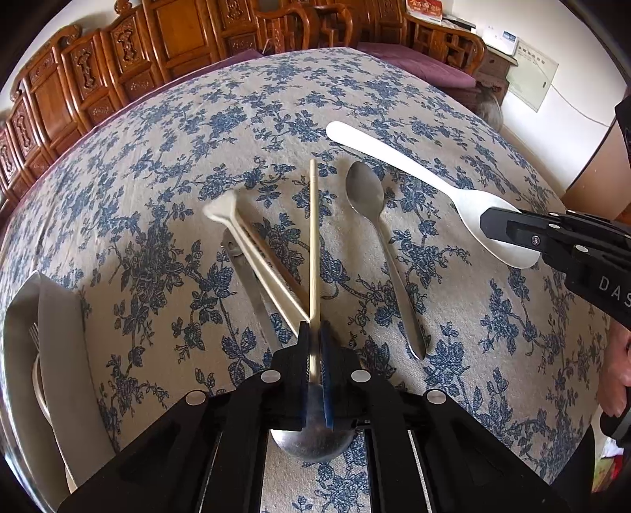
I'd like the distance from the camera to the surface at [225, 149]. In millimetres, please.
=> Its depth is about 211 millimetres.
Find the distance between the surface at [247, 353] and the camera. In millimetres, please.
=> 131 millimetres.
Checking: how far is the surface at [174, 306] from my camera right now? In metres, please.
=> 0.143 metres from the camera.
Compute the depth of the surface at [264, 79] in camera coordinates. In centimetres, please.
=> Its depth is about 29.9 centimetres.
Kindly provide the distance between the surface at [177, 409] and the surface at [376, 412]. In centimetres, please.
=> They're about 6.2 centimetres apart.
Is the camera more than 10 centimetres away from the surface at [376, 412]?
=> No.
